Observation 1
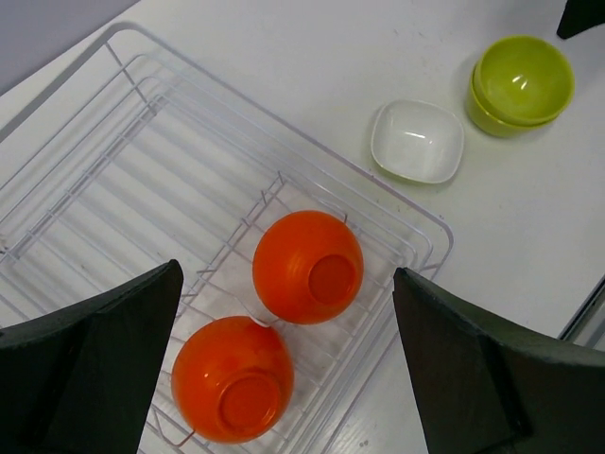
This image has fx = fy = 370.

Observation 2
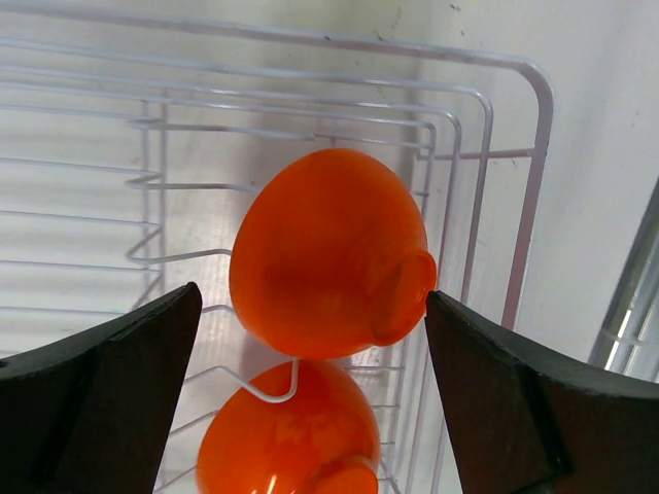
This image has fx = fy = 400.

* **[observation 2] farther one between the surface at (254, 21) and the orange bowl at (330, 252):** the surface at (254, 21)
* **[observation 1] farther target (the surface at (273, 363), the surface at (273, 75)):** the surface at (273, 75)
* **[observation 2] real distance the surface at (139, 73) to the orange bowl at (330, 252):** 18.1 cm
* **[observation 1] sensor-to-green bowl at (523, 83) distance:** 45.6 cm
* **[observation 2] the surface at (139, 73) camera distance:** 24.7 cm
